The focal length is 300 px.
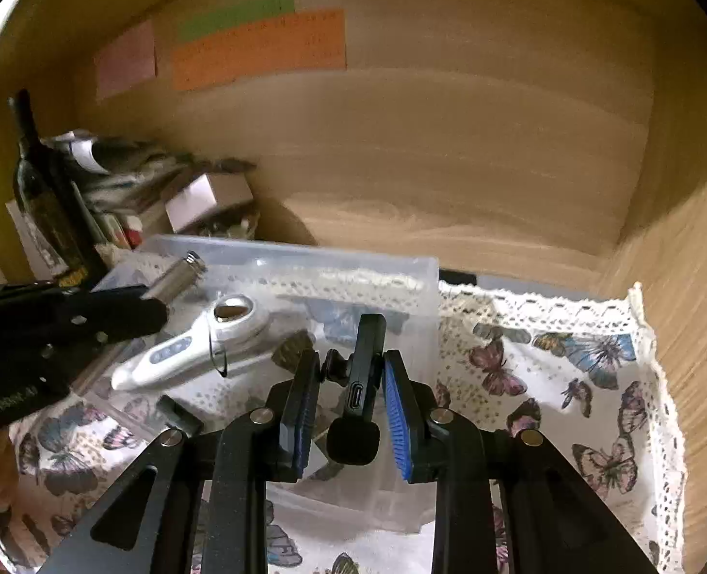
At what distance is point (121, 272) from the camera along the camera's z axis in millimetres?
203

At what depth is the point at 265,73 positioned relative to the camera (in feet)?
0.764

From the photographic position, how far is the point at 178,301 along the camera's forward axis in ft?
0.895

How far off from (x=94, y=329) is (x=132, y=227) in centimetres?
22.7

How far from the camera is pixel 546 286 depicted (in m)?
0.263

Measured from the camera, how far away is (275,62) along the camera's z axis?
8.81 inches

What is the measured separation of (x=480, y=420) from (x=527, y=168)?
229 mm

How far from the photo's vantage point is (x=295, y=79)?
234 mm

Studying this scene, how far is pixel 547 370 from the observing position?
200 millimetres

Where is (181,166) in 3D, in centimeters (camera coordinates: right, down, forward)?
(-19.4, -13.7, 27.9)

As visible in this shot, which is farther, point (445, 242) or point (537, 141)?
point (445, 242)

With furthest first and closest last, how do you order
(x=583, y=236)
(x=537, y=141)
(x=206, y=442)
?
(x=583, y=236)
(x=537, y=141)
(x=206, y=442)

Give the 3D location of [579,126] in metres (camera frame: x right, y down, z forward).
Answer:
(0.215, -0.151, 0.191)

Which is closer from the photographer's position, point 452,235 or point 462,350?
point 462,350

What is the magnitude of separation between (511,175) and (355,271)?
0.181 metres

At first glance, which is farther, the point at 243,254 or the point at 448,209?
the point at 448,209

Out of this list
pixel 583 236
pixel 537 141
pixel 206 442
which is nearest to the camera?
pixel 206 442

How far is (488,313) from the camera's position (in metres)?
0.251

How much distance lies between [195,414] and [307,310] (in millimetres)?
131

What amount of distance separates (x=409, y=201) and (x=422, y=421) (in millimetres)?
252

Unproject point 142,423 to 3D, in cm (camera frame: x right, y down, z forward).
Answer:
(-15.9, 10.4, 16.7)

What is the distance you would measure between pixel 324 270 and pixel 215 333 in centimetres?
11.7

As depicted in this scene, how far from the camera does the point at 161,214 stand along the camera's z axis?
0.893 feet
